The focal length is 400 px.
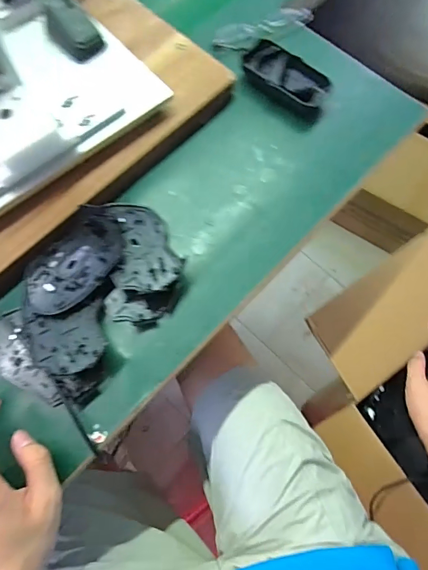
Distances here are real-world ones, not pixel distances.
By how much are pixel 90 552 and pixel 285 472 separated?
25.3 centimetres

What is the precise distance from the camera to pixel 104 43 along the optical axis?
0.44 metres

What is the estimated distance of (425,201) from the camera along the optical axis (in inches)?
40.51

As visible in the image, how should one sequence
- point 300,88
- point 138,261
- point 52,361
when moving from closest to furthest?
point 52,361, point 138,261, point 300,88

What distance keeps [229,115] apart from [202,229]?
151 mm

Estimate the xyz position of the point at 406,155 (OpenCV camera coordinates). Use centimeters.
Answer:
(48.6, -32.8, 100.5)

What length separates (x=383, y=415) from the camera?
0.72m

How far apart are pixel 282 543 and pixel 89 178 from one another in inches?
18.31

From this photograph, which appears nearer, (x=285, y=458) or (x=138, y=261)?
(x=138, y=261)

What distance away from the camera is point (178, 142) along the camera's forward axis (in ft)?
1.50

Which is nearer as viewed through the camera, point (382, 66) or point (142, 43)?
point (142, 43)

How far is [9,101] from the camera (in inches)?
14.23

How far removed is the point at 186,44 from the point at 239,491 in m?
0.55

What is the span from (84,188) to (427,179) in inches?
36.04

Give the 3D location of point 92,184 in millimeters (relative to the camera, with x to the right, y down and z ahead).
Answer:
(-126, -104, 413)

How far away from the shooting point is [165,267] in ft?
1.28

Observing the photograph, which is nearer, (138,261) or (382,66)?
(138,261)

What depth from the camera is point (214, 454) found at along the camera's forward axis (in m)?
0.53

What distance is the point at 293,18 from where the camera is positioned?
523 millimetres

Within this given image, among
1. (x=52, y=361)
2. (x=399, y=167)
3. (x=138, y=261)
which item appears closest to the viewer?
(x=52, y=361)

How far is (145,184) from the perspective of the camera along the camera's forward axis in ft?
1.44

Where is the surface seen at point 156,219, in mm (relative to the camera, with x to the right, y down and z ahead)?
(-61, -70, 422)

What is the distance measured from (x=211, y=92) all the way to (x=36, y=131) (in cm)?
19.9
